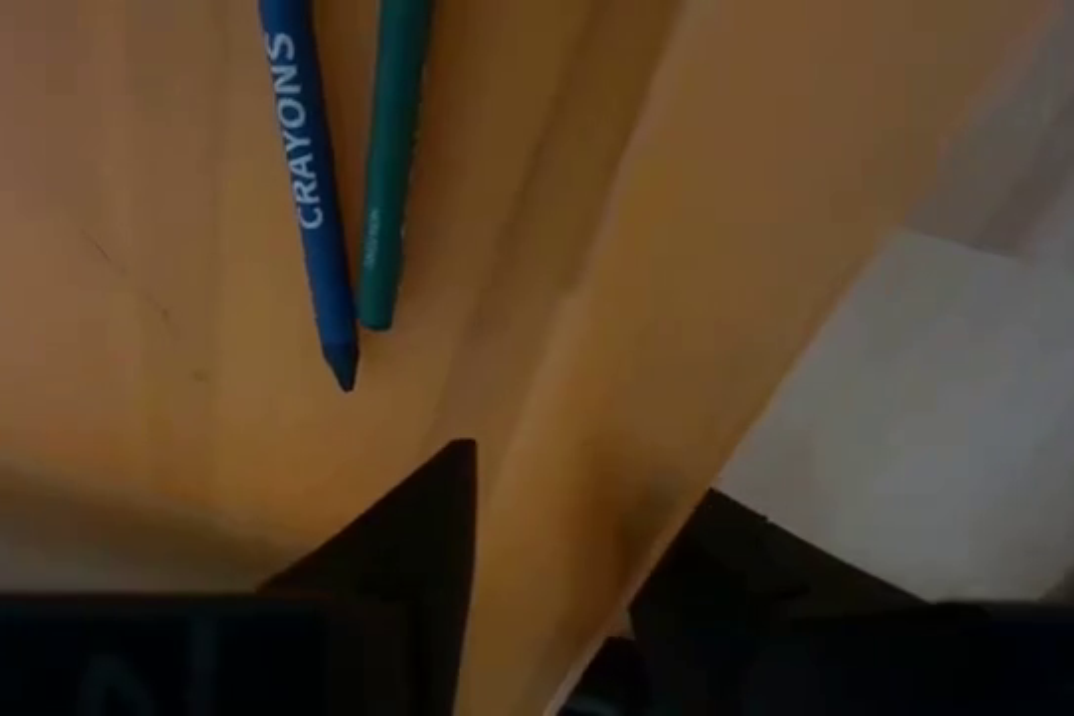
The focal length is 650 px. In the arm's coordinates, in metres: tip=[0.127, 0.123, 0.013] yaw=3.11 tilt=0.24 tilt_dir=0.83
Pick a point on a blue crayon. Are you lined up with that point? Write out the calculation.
Blue crayon: pixel (325, 219)
Spot straight below the gripper: (566, 385)
Error right in the image ≈ -0.043 m
Error up in the image ≈ 0.037 m
Image right, in the arm's axes = (cos(yaw), sin(yaw)) = (cos(3.11), sin(3.11)) = (-1.000, 0.032)
Image up, in the arm's axes = (-sin(yaw), cos(yaw)) = (-0.032, -1.000)
Move = error right * image right + error up * image up = -0.043 * (-1.000, 0.032) + 0.037 * (-0.032, -1.000) = (0.042, -0.038) m
Target = tip + move = (0.127, 0.123) + (0.042, -0.038) = (0.169, 0.085) m
Distance to move = sqrt(0.042^2 + (-0.038)^2) = 0.057 m
Lined up (within 0.02 m)? 0.057 >= 0.02, so no
